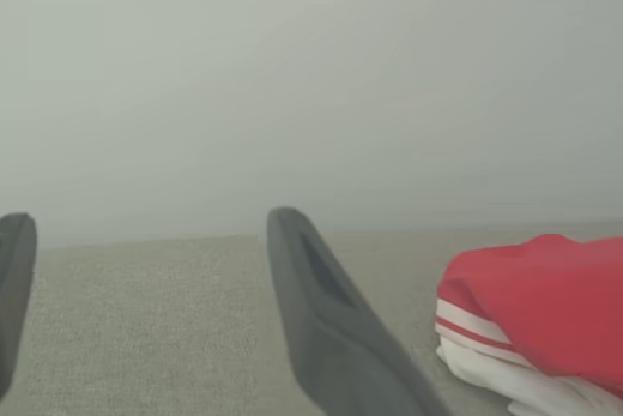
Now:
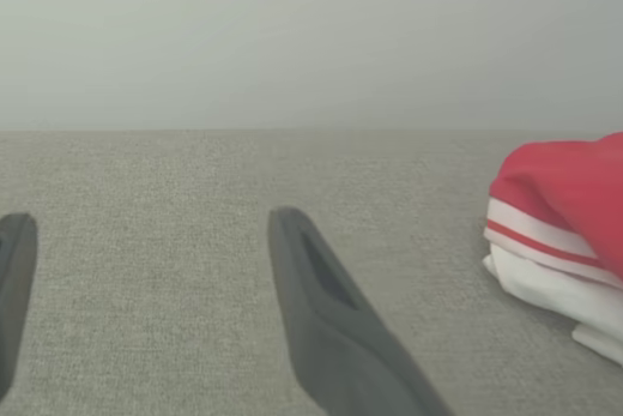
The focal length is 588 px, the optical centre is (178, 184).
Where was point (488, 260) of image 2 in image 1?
[439, 350]
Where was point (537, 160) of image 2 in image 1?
[471, 265]
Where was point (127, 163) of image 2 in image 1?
[144, 276]
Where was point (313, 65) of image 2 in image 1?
[301, 172]
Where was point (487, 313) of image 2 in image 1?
[440, 394]
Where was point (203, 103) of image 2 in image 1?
[206, 209]
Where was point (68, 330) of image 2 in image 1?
out of view
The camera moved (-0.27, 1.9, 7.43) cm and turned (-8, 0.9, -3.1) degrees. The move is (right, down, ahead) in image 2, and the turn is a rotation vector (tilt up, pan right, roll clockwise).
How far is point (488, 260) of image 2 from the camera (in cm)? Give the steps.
Match in image 1: (439, 350)
Lens distortion: small
With the camera's turn undone = (439, 350) rotated by (8, -0.9, 3.1) degrees = (414, 276)
Parallax in x = 414 - 488 = -74 px
Pixels from centre = 414 - 178 = 236 px
Depth = (focal length * move right - pixels from centre * move ahead) / parallax = (588 * (-0.27) - 236 * 7.43) / (-74) = (-158.76 - 1753.48) / (-74) = -1912.24 / (-74) = 25.8 cm
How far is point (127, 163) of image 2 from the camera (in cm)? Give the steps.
Match in image 1: (144, 276)
Lens distortion: small
With the camera's turn undone = (144, 276) rotated by (8, -0.9, 3.1) degrees = (132, 191)
Parallax in y = 191 - 163 = 28 px
Pixels from centre = 191 - 184 = 7 px
Depth = (focal length * move down - pixels from centre * move ahead) / parallax = (588 * 1.9 - 7 * 7.43) / 28 = (1117.2 - 52.01) / 28 = 1065.19 / 28 = 38.0 cm
